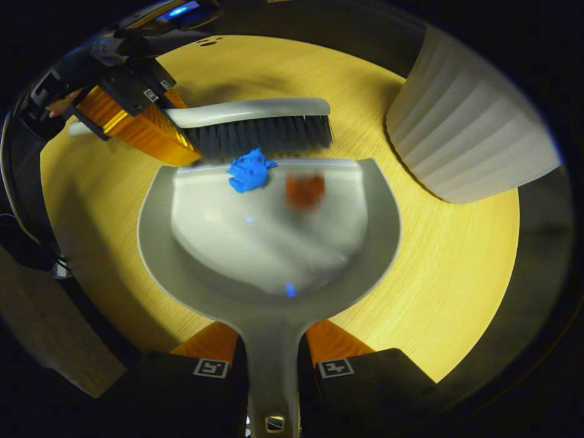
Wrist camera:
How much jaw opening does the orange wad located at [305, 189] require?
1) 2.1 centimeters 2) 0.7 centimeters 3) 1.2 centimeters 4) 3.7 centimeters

4

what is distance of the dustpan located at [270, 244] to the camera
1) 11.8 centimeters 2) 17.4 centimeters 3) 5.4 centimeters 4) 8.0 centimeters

2

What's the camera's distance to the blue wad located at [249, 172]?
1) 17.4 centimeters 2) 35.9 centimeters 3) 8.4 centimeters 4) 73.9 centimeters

1

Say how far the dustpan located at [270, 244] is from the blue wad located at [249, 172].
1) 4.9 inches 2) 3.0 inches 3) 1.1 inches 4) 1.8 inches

2

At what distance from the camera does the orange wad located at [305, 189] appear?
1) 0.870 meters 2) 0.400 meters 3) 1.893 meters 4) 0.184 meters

4

